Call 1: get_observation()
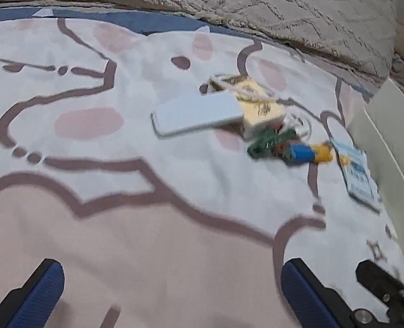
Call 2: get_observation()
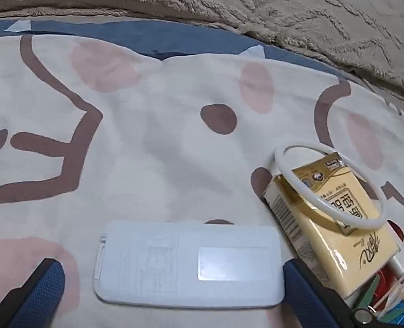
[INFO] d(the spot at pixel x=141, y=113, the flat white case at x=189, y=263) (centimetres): 10.2
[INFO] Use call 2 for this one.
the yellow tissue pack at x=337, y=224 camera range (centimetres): 11.5
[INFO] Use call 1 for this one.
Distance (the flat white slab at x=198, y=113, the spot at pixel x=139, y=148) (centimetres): 6.7
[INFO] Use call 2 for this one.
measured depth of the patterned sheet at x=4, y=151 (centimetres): 12.0
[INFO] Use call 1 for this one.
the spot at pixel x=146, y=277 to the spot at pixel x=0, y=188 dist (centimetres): 12.4
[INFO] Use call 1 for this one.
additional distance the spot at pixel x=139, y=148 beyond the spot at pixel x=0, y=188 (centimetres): 6.4
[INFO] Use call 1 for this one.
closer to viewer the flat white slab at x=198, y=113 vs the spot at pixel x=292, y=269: spot at pixel x=292, y=269
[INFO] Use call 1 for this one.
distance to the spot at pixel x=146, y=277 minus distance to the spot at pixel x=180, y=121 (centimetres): -9.0
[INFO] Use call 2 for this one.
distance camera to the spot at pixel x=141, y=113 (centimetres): 16.5
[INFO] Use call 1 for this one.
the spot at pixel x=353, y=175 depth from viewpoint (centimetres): 27.6
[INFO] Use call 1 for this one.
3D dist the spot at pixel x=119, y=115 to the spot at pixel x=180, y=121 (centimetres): 5.5
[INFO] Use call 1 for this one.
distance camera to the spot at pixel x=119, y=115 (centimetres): 22.8
